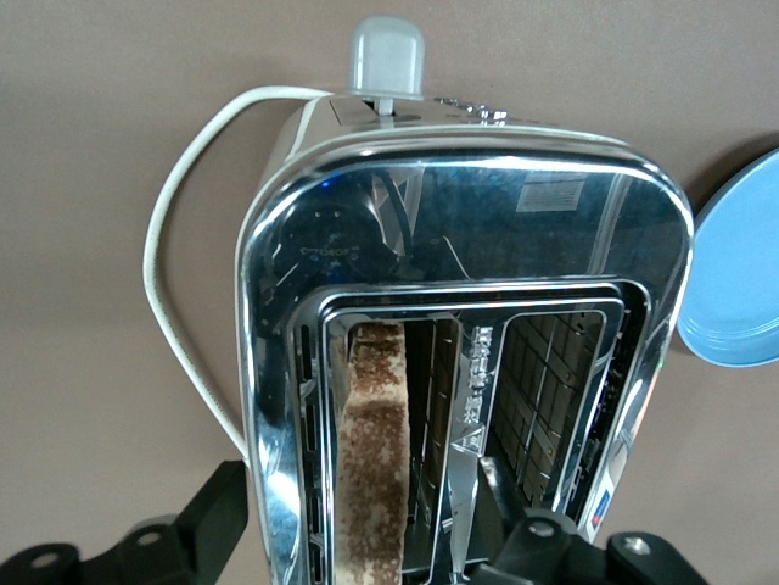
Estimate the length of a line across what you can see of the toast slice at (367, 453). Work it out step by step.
Physical size ≈ 1.9 cm
Opposite edges: (339, 453), (409, 454)
Size in pixels = √((409 − 339)² + (454 − 453)²) = 70 px
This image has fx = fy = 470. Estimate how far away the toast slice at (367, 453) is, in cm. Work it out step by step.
Distance from the camera = focal length × physical size ÷ size in pixels = 470 × 1.9 ÷ 70 = 12.8 cm
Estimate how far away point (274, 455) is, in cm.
15.9
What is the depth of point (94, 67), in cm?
25.0
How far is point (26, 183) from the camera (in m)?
0.269
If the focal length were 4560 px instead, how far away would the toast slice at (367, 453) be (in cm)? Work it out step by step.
Distance from the camera = focal length × physical size ÷ size in pixels = 4560 × 1.9 ÷ 70 = 123.8 cm
